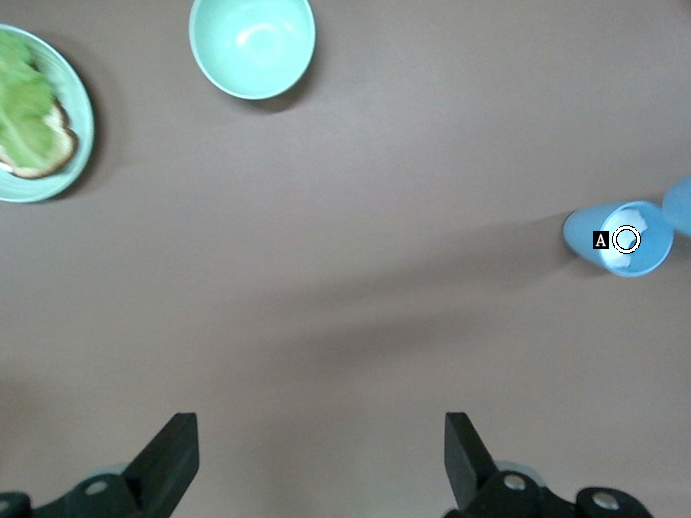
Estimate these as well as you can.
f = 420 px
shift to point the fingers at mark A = Right 32.1 cm, then up 6.3 cm.
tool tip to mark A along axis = 30.7 cm.
